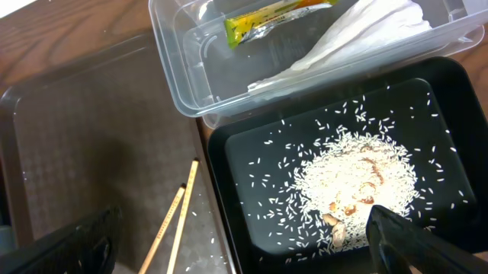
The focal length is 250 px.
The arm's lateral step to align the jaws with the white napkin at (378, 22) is 15.1 centimeters to the right.
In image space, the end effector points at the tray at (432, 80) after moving up.
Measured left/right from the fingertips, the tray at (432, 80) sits 21.0 centimeters to the right.
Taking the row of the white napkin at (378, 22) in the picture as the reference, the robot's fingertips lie below it.
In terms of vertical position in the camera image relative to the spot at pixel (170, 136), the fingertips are further down.
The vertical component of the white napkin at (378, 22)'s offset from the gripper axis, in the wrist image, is 7.3 centimeters up.
